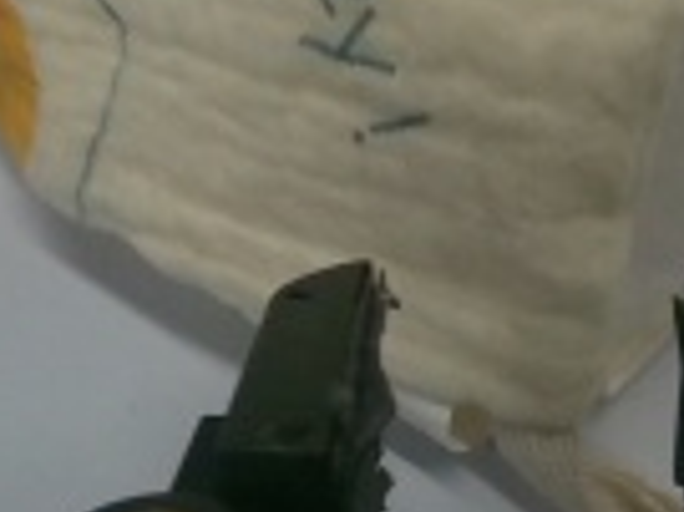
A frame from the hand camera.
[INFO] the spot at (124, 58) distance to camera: 155 mm.
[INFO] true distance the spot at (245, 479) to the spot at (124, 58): 94 mm.
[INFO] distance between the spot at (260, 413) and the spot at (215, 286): 72 mm.
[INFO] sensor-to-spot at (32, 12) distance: 162 mm.
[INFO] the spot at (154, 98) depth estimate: 153 mm.
